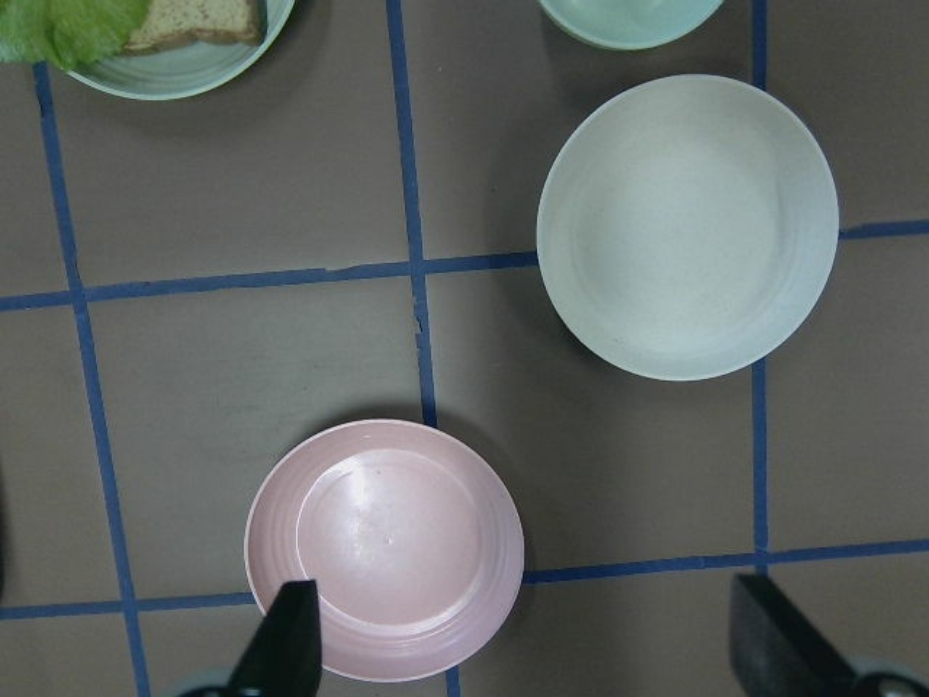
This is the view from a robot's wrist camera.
the cream plate at [687, 227] distance from fingertips	0.371 m.
distance, fingertips to the pink plate at [383, 546]	0.372 m.
